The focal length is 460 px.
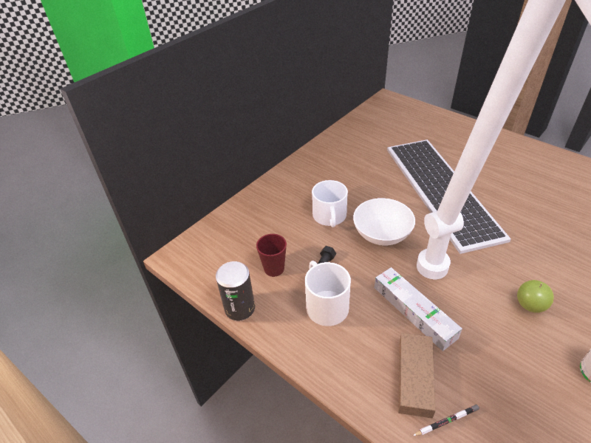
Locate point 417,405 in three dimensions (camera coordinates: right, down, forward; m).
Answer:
(0.209, 0.316, 0.788)

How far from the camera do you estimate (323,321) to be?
36.91 inches

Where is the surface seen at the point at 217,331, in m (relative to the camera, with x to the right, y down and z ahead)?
(-0.255, 0.362, 1.503)

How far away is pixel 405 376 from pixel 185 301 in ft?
2.28

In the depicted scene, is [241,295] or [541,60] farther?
[541,60]

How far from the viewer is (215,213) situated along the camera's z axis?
1211mm

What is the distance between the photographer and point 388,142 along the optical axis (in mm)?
1404

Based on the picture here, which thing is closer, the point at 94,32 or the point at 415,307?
the point at 415,307

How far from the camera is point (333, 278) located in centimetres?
97.4

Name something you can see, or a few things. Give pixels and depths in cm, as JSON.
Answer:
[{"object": "box", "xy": [417, 308], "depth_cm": 92.2}, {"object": "bowl", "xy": [383, 221], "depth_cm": 115.3}, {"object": "pencil", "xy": [447, 420], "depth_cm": 79.1}, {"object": "mug", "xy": [329, 210], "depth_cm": 112.0}]

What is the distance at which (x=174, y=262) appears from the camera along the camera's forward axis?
3.583ft

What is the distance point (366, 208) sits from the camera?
1.14 m

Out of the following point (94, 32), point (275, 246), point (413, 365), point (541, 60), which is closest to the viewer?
point (413, 365)

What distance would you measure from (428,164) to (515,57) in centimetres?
68.1

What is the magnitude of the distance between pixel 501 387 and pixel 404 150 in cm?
71.9

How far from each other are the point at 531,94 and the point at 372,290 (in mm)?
1639

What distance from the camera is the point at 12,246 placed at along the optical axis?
7.423 feet

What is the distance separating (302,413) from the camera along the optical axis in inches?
63.31
